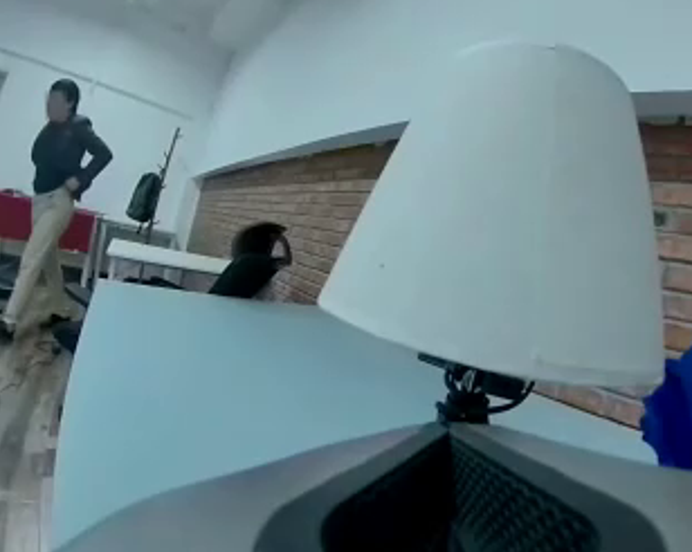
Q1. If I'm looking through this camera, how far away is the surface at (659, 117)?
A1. 48.3 centimeters

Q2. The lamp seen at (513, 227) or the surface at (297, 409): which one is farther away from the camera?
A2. the surface at (297, 409)

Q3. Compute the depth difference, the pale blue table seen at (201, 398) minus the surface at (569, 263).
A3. 37.5 centimeters

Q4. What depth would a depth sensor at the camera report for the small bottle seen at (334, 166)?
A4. There isn't a small bottle in this view.

